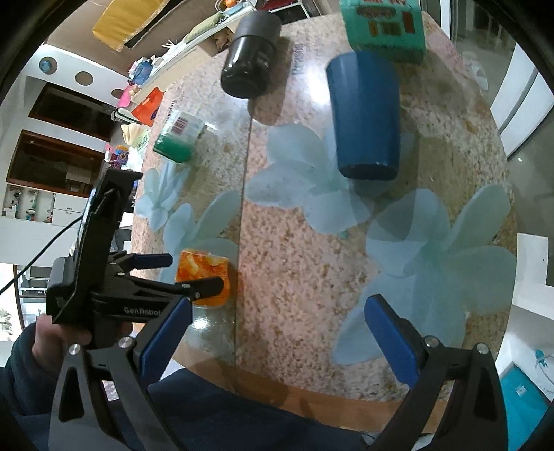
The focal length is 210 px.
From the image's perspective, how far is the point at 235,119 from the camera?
28.6 centimetres

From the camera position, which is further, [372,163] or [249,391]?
[249,391]

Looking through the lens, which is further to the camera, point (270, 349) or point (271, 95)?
point (271, 95)

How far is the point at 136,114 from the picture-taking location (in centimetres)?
67.4

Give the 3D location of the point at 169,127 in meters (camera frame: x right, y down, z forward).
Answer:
(-0.169, -0.169, 0.268)

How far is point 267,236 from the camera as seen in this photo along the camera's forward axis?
0.800 ft

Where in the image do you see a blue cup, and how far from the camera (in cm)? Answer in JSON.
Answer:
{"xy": [364, 115], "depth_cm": 14.2}

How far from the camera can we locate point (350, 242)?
0.662 ft

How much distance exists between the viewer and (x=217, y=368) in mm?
267

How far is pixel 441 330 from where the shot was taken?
0.487 ft

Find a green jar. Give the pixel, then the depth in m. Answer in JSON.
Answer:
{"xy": [177, 142], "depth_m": 0.279}

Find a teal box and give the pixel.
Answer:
(382, 29)

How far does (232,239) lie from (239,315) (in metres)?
0.097

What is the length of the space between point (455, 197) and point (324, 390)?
25.2 centimetres

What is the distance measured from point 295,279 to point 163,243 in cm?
25.5

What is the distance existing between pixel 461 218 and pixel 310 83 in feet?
0.815

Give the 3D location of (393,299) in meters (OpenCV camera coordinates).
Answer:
(0.110, 0.061, 0.177)

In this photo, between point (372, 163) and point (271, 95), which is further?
point (271, 95)

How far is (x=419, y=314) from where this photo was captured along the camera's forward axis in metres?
0.162

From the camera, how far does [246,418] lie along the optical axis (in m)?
0.198

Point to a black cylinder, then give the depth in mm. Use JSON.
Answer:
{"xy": [251, 57], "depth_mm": 208}
